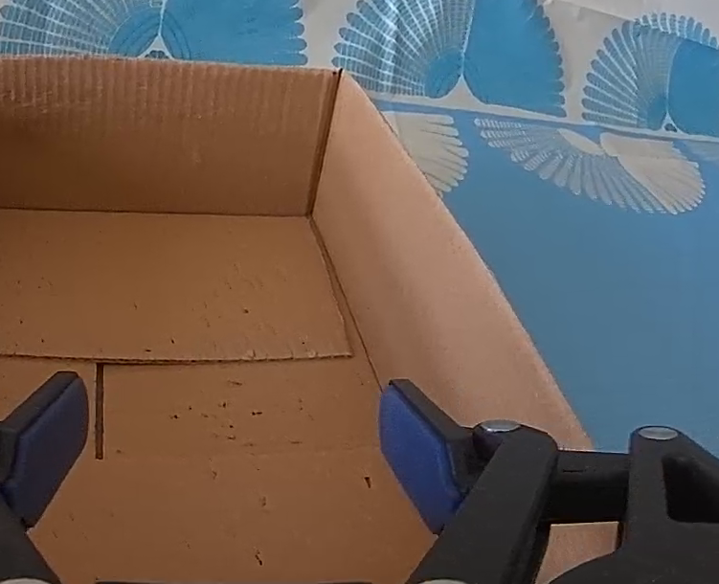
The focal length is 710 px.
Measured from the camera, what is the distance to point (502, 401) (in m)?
0.24

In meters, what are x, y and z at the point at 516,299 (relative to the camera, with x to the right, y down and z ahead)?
(0.109, 0.006, 0.488)

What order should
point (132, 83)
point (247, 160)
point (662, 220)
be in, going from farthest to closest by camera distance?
point (662, 220) > point (247, 160) > point (132, 83)

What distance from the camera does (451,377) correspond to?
0.920 ft

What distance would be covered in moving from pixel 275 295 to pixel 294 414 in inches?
3.46

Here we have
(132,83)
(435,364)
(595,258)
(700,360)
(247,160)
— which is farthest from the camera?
(595,258)

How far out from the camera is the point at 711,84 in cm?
81.8

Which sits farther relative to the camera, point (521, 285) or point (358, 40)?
point (358, 40)

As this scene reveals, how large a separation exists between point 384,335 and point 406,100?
38.7 cm

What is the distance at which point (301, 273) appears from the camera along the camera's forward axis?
41.5 centimetres

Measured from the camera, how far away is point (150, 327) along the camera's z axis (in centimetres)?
35.5

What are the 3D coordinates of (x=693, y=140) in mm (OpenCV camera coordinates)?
(418, -173, 803)

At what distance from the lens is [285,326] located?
14.78 inches

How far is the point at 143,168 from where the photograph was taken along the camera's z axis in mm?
415

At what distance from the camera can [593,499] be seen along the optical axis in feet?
0.30

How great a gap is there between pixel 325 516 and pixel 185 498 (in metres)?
0.06

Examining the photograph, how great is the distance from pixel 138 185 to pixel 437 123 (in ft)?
1.11

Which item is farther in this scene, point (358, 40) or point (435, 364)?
point (358, 40)

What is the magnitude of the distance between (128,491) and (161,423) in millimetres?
41

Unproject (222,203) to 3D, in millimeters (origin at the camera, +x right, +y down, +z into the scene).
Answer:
(-86, -56, 444)

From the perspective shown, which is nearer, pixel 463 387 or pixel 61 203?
pixel 463 387

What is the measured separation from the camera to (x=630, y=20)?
75.1 cm

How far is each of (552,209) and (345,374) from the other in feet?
1.04
